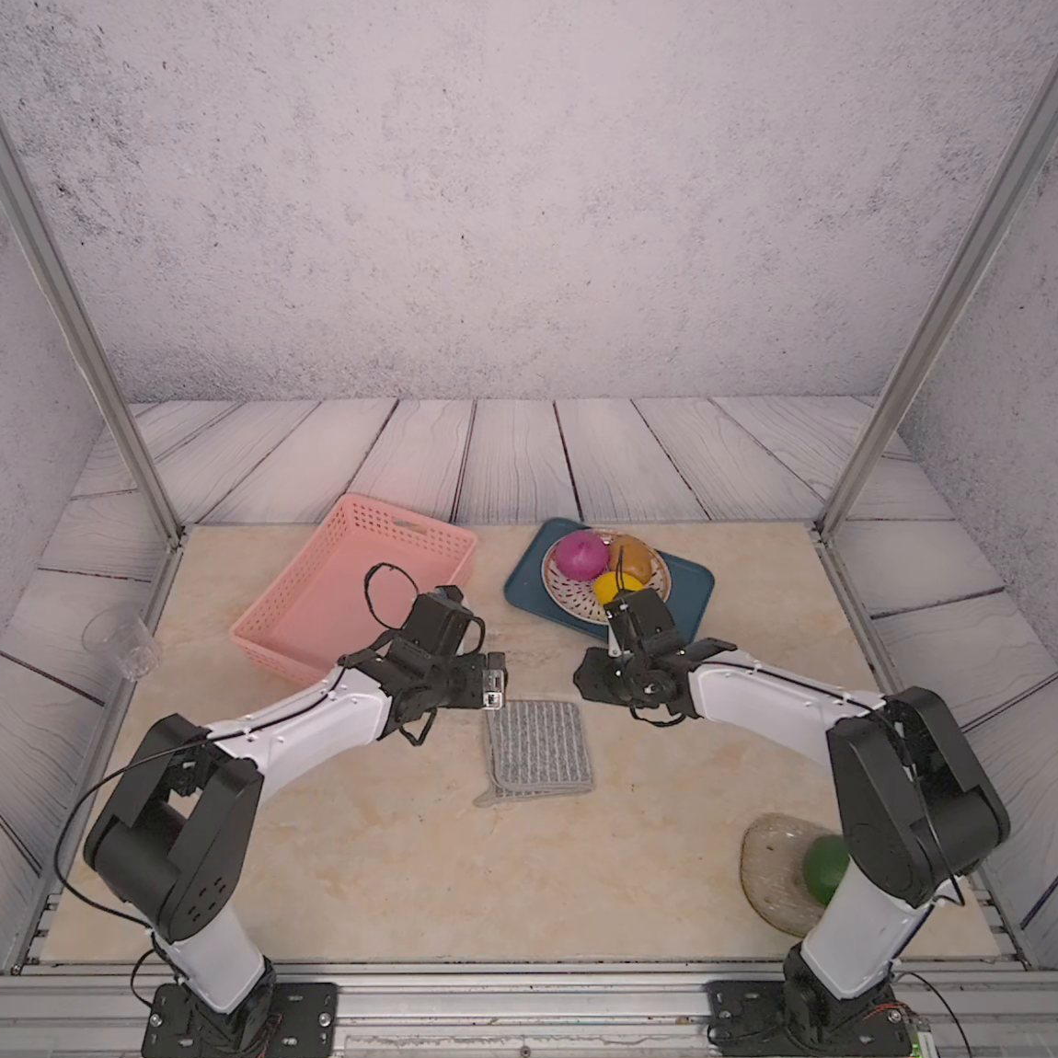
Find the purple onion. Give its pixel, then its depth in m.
(579, 556), 1.109 m
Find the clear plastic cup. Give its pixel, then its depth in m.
(123, 636), 1.048 m
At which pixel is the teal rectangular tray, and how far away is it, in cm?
(526, 587), 114.3 cm
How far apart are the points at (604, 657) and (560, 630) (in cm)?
21.7
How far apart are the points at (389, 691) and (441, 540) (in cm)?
53.6
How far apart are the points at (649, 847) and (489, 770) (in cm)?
22.2
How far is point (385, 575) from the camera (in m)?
0.727
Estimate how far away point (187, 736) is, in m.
0.491
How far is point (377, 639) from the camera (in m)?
0.723
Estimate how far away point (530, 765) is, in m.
0.923
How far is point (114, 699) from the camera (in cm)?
107.2
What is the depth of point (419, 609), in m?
0.720
